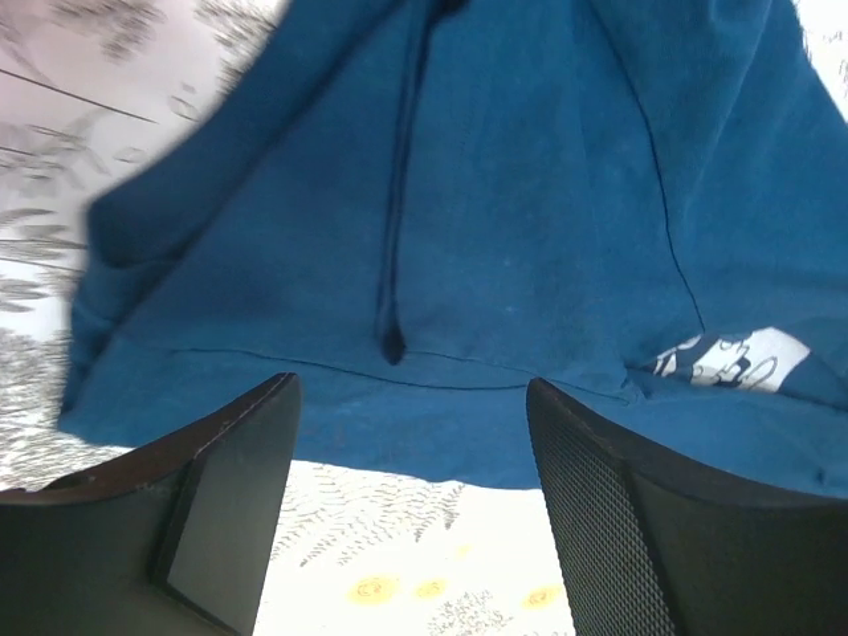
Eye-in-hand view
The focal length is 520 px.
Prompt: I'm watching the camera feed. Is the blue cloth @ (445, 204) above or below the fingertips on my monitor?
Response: The blue cloth @ (445, 204) appears above the fingertips in the photo.

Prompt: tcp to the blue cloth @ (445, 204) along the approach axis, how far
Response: Along the tool axis, the blue cloth @ (445, 204) sits beyond the tool tip by 61 millimetres.

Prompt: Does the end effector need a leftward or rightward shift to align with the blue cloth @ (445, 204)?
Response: Relative to the end effector, the blue cloth @ (445, 204) falls on the right.

